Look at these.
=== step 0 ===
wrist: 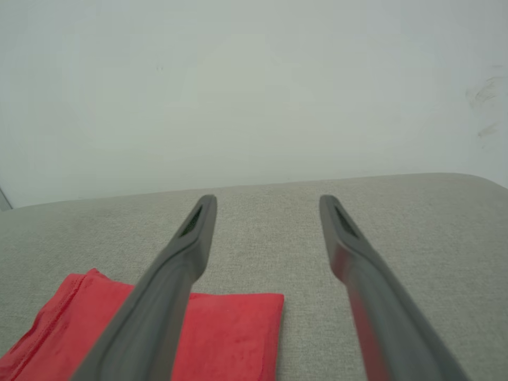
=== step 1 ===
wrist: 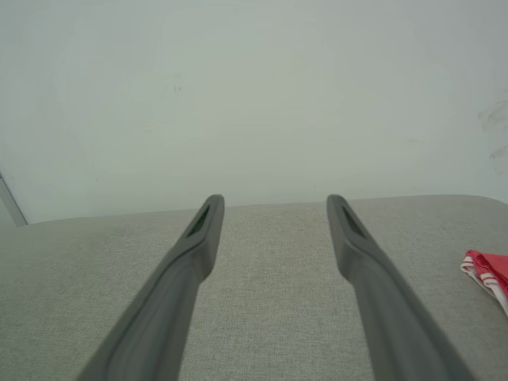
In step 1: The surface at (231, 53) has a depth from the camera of 59.0 centimeters.
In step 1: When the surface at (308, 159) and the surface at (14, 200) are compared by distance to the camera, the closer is the surface at (308, 159).
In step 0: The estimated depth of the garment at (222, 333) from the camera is 21.6 centimeters.
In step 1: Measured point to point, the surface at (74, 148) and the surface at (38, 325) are 59.8 centimeters apart.
